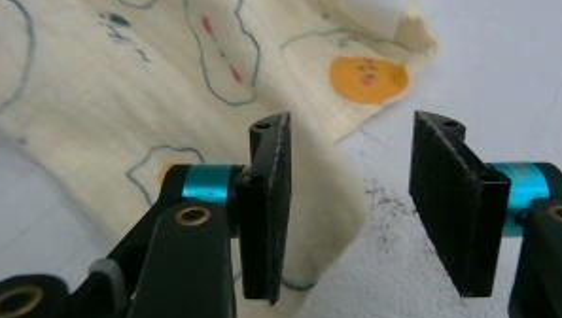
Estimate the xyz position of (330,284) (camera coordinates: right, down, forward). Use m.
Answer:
(0.017, 0.042, 0.141)

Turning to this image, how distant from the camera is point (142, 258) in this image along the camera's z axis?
0.240ft

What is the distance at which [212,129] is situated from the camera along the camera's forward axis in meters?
0.17

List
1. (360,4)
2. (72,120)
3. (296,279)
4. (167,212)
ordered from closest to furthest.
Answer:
1. (167,212)
2. (296,279)
3. (72,120)
4. (360,4)

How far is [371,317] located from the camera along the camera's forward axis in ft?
0.45

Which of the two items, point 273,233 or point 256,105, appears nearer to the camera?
point 273,233

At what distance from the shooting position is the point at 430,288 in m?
0.14

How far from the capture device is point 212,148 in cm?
16.4

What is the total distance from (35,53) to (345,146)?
13.6cm

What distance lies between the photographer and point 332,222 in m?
0.14

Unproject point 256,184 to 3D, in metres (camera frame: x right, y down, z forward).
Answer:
(-0.004, 0.005, 0.076)

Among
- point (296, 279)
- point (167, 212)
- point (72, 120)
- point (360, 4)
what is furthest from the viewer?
point (360, 4)

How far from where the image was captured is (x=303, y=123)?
158 mm

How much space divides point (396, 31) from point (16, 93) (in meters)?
0.17

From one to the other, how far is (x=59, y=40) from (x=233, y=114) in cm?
8.5

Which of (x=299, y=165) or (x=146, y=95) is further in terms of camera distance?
(x=146, y=95)

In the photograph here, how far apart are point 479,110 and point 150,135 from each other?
14.3 centimetres

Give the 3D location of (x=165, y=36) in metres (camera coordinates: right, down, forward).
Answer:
(-0.052, -0.056, 0.188)

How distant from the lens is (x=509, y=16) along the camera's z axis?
0.708 ft

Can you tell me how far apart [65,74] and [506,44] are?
21.0cm

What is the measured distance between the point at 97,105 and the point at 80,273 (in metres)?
0.07

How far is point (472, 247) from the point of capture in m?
0.07
